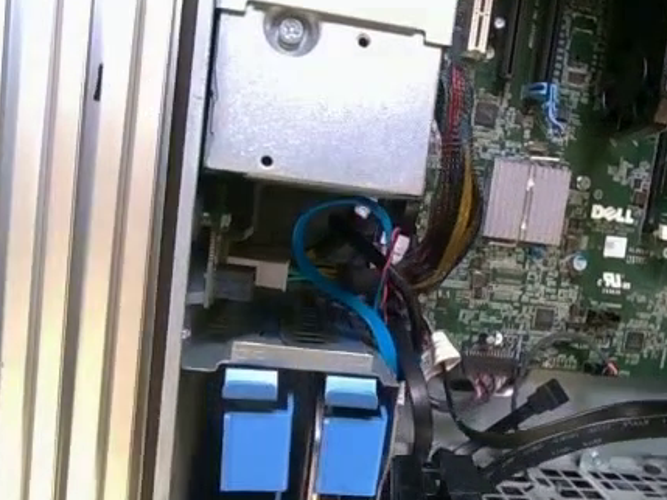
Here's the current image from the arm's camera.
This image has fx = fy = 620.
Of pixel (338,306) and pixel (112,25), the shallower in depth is pixel (338,306).
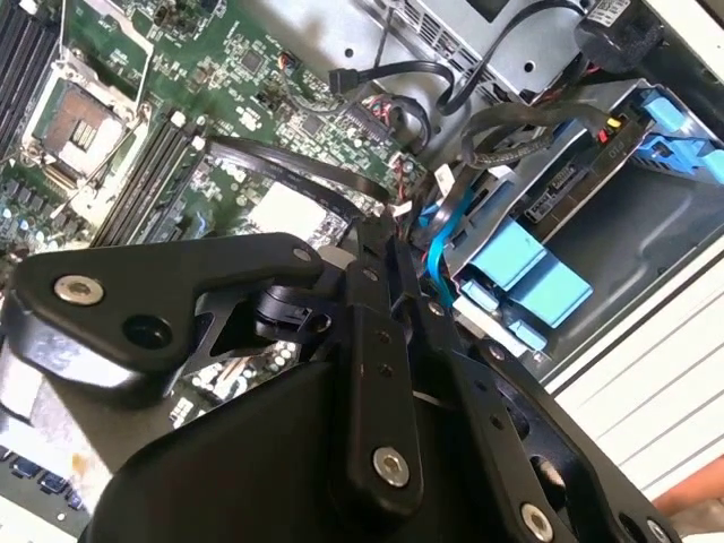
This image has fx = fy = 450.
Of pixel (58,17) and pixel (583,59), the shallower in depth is pixel (583,59).
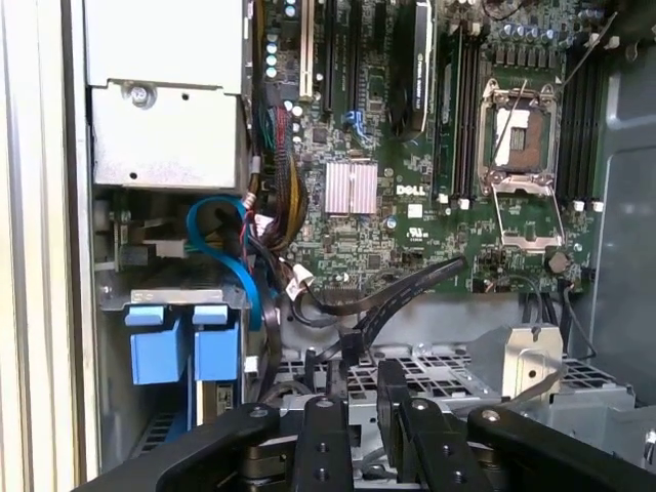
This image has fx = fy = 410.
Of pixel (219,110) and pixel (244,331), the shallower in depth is pixel (219,110).
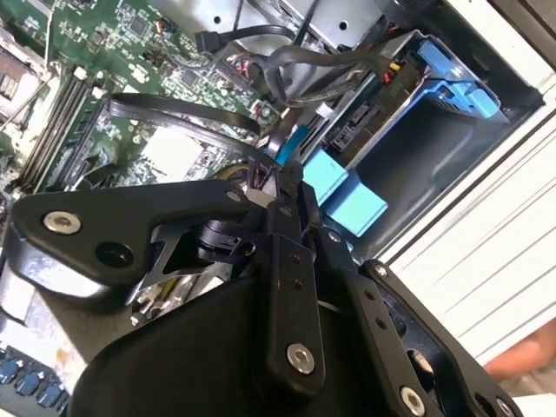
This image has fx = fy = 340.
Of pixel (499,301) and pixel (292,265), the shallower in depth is pixel (292,265).
